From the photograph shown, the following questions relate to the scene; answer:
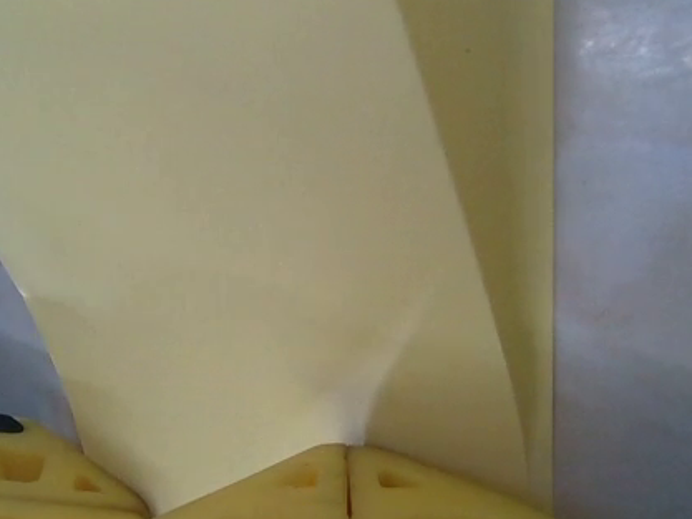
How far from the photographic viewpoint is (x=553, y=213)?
0.065 metres

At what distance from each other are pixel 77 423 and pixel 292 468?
7.3cm

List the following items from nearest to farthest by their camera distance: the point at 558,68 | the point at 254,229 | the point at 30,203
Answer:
the point at 558,68, the point at 254,229, the point at 30,203

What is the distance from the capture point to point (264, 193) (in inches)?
3.19

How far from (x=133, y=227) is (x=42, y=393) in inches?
2.72

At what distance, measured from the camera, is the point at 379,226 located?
0.074m

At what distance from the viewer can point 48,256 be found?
0.368 feet

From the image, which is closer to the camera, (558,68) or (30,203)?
(558,68)

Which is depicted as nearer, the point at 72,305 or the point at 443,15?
the point at 443,15

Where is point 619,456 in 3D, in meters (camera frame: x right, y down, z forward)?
(0.029, 0.021, 0.070)

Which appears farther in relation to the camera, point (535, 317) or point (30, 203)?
point (30, 203)

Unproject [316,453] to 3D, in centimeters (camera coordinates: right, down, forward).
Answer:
(-0.4, 2.6, 8.7)

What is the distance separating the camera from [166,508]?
0.127 meters

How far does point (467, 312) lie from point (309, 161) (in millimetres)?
25

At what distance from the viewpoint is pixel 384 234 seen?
0.242ft

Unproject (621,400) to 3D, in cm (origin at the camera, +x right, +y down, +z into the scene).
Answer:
(2.8, 1.4, 6.8)

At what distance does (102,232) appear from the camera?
0.334 feet

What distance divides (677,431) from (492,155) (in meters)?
0.033

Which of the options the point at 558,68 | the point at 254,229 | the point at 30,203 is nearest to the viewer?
the point at 558,68

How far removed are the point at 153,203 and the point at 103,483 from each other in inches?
2.80

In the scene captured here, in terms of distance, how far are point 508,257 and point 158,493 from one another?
91 mm

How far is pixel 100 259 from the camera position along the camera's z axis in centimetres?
10.5

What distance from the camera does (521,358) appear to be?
7.2 centimetres
